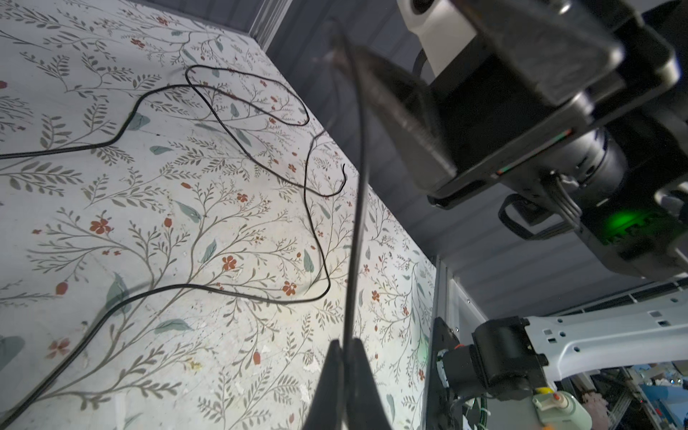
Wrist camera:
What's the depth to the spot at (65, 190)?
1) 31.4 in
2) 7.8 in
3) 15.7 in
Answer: 2
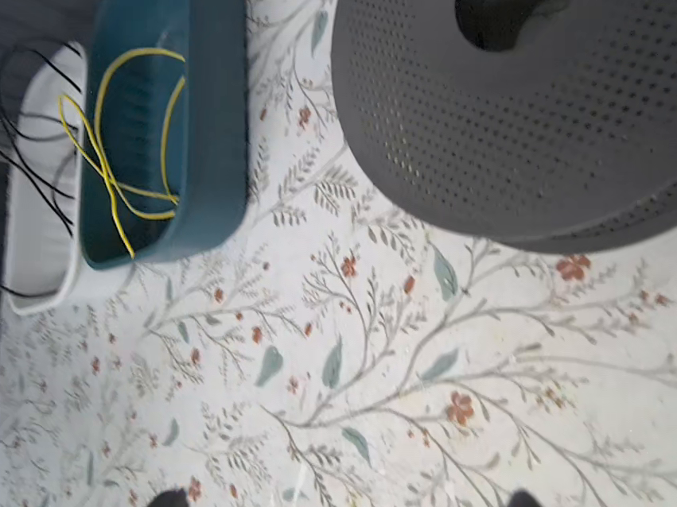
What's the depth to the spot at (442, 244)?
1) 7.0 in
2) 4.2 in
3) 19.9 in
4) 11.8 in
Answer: 4
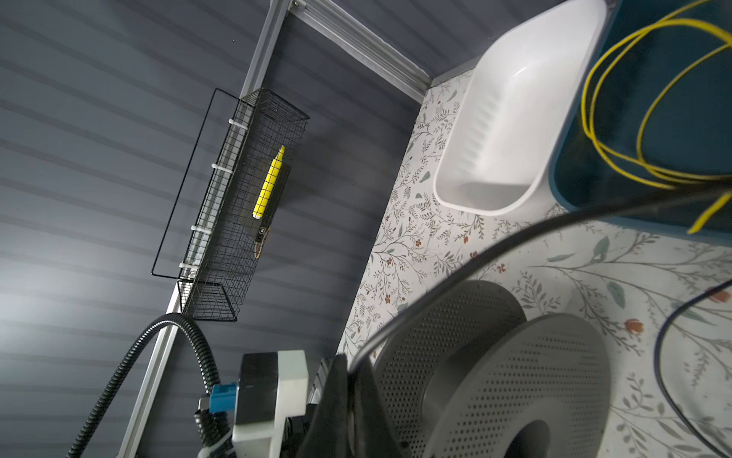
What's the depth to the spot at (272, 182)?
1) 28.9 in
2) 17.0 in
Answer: 2
